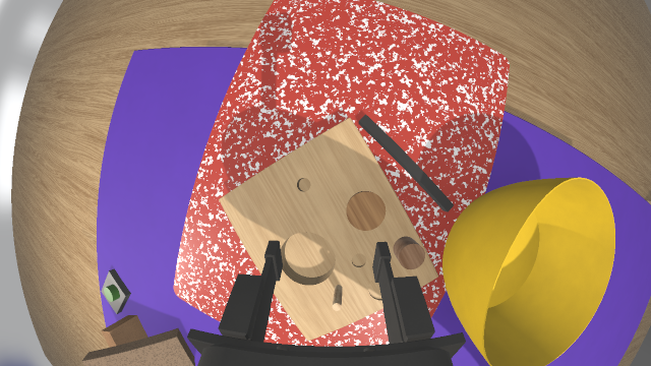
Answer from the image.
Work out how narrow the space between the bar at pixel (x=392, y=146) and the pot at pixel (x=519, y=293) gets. 0.014 meters
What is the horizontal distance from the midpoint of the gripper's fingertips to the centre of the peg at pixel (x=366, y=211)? 0.036 meters
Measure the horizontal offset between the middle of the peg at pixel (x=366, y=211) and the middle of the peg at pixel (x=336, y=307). 0.078 meters
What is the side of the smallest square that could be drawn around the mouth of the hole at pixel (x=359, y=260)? 0.013 meters
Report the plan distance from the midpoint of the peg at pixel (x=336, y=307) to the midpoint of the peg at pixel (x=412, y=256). 0.072 meters
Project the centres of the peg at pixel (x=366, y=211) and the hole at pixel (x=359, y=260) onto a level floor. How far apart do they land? 0.047 meters
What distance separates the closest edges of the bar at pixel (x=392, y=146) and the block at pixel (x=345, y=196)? 0.008 meters
